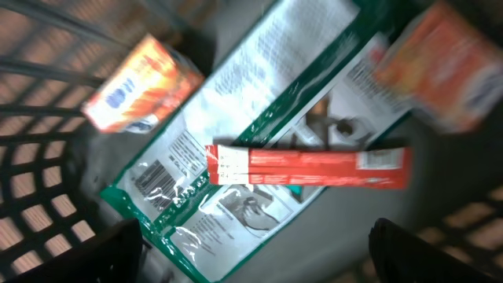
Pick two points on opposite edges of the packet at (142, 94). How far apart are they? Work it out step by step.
True size ≈ 5.2 cm
Edges: (116, 70), (166, 115)
Apparent size = √((166 − 116)² + (115 − 70)²) = 67 px
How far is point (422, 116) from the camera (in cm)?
19.8
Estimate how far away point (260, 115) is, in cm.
21.0
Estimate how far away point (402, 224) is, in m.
0.209
